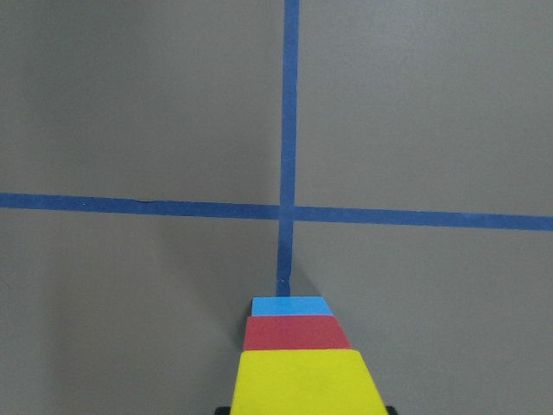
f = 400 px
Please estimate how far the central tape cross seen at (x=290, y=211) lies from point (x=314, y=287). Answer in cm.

5.5

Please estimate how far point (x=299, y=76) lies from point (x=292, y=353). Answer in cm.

18.1

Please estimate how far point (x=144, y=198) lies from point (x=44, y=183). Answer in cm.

6.8

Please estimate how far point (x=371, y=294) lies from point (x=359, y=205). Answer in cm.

6.3

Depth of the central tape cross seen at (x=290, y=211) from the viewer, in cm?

27.6

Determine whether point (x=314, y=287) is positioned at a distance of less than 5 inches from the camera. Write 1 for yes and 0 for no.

0

